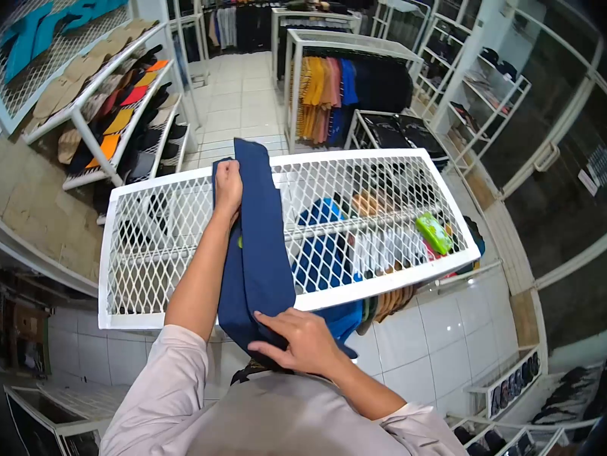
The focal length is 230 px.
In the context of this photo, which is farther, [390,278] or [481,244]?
[481,244]

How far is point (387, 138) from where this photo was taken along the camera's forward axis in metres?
1.307

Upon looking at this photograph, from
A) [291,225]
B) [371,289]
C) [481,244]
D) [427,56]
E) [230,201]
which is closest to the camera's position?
[230,201]

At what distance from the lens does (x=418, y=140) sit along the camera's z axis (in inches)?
52.32

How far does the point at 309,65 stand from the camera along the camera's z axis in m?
1.338

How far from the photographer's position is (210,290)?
1.162 ft

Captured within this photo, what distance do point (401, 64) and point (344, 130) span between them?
74.7cm

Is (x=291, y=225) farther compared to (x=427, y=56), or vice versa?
(x=427, y=56)

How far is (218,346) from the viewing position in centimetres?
123.3

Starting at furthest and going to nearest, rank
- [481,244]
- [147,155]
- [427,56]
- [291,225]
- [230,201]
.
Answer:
1. [427,56]
2. [481,244]
3. [147,155]
4. [291,225]
5. [230,201]

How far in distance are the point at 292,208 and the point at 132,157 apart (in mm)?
802

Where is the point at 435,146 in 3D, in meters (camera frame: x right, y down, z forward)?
(0.898, -0.544, 1.331)

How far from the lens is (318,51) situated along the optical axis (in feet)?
4.125

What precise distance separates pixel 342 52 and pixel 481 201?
190.4 cm

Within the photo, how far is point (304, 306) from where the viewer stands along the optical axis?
1.397 feet

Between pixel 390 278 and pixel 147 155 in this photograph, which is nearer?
pixel 390 278

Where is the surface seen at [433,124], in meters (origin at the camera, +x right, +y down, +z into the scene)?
(1.339, -1.053, 1.960)

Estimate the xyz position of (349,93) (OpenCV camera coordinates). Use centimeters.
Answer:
(32.7, -93.7, 141.3)

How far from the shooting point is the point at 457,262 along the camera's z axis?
49.6 centimetres

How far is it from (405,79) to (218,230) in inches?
71.83

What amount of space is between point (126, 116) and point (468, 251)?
3.997 feet

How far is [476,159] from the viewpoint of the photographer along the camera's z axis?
1868 mm

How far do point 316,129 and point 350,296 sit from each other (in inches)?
64.93
